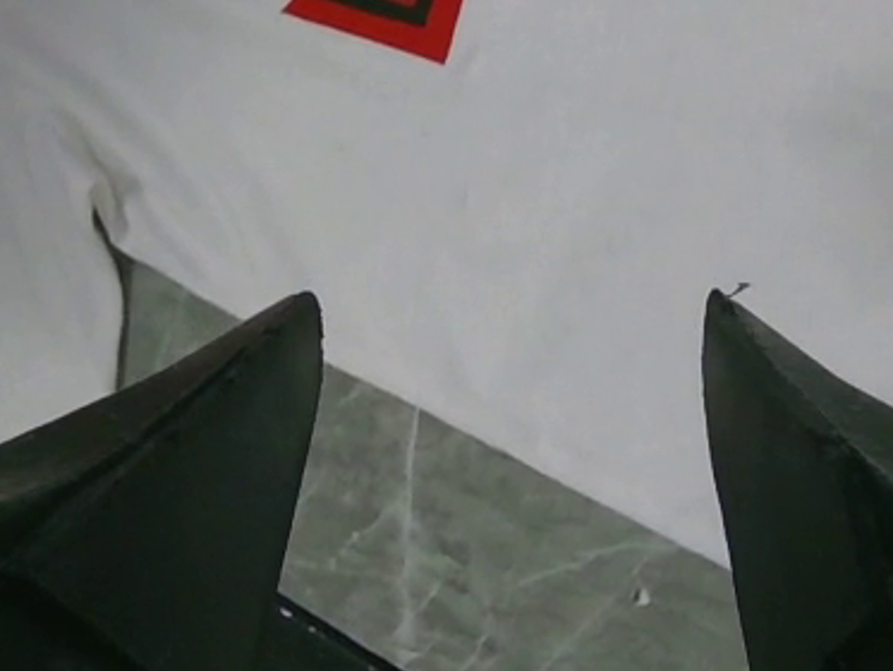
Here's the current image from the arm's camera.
how far from the white t-shirt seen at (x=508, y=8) are the gripper tips right now
Answer in cm.
17.1
